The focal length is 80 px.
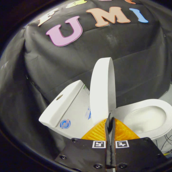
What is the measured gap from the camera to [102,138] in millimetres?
74

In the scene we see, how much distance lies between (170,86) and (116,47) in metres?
1.041

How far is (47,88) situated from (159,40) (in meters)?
1.358

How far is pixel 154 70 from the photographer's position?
594 millimetres

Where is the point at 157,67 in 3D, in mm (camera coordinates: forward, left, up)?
(579, -768, 260)

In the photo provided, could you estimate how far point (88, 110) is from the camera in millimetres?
397

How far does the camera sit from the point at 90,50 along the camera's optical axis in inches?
22.76

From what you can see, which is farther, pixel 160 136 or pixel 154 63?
pixel 154 63

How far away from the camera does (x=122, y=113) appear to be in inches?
16.41

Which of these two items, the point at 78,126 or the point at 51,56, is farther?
the point at 51,56

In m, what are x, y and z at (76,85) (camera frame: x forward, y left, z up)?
(0.431, 0.054, 0.005)

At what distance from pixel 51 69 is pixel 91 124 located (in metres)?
0.587

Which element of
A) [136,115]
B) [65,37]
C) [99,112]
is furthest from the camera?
[65,37]

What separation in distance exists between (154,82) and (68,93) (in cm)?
88.5

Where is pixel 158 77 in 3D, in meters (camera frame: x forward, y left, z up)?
(0.609, -0.802, 0.129)

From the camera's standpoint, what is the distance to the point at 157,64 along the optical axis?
568mm

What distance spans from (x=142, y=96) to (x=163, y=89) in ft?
1.261

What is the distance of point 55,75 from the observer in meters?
0.656

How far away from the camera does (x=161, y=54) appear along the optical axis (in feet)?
1.704

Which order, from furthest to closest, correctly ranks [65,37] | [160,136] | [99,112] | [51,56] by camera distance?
1. [51,56]
2. [65,37]
3. [160,136]
4. [99,112]

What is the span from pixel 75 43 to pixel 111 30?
0.318 meters

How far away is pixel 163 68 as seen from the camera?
564 millimetres
